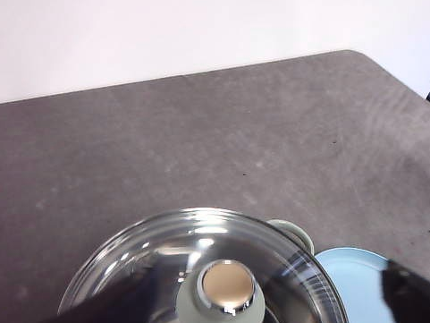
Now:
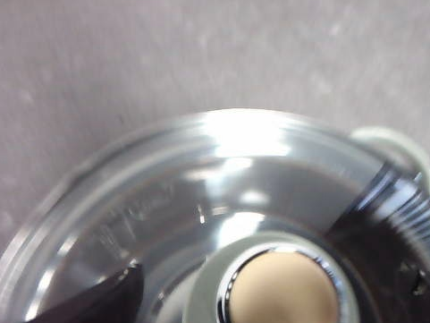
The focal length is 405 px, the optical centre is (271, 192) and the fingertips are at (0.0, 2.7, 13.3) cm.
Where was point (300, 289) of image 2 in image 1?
[235, 277]
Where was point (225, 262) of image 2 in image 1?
[199, 270]
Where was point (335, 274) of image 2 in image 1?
[251, 274]
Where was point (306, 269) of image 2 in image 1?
[238, 270]
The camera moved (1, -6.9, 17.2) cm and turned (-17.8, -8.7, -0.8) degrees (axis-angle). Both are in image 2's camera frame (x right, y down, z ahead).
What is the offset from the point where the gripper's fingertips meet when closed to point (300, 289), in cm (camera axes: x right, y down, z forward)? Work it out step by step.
Match in image 1: (235, 277)
Lens distortion: small
Corrected for the turn = (235, 277) rotated by (17.8, 8.7, 0.8) degrees = (297, 149)
Disparity in y = 149 - 289 = -140 px
Pixels from centre = 149 - 192 = -43 px
Depth = (focal length × move down - pixels from centre × move ahead) / disparity = (405 × (-6.9) - (-43) × 17.2) / (-140) = (-2794.5 - (-739.6)) / (-140) = -2054.9 / (-140) = 14.7 cm
Right of the camera = (x - centre x) × depth / focal length = (300 - 271) × 14.7 / 405 = 1.1 cm
Down from the camera = (y - centre y) × depth / focal length = (289 - 192) × 14.7 / 405 = 3.5 cm
Offset = (right, down, depth) - fingertips = (1.1, 3.5, 14.7) - (0.0, 2.7, 13.3) = (1.1, 0.8, 1.4) cm
If I closed now, would that point be between the fingertips? maybe
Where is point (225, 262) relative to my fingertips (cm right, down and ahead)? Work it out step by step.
Match in image 1: (199, 270)
Lens distortion: small
Corrected for the turn = (199, 270) rotated by (17.8, 8.7, 0.8) degrees = (262, 142)
Disparity in y = 142 - 262 = -120 px
Pixels from centre = 142 - 192 = -50 px
Depth = (focal length × move down - pixels from centre × move ahead) / disparity = (405 × (-6.9) - (-50) × 17.2) / (-120) = (-2794.5 - (-860)) / (-120) = -1934.5 / (-120) = 16.1 cm
Right of the camera = (x - centre x) × depth / focal length = (225 - 271) × 16.1 / 405 = -1.8 cm
Down from the camera = (y - centre y) × depth / focal length = (262 - 192) × 16.1 / 405 = 2.8 cm
Offset = (right, down, depth) - fingertips = (-1.8, 2.8, 16.1) - (0.0, 2.7, 13.3) = (-1.8, 0.1, 2.8) cm
If I closed now, would that point be between the fingertips? no
